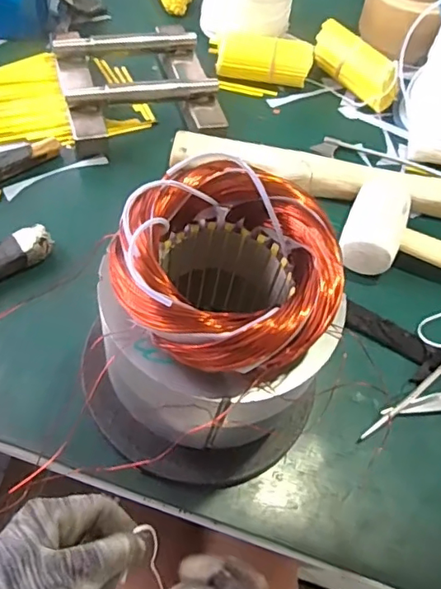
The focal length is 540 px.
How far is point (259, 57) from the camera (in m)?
0.66
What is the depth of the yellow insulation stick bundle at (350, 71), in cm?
68.3
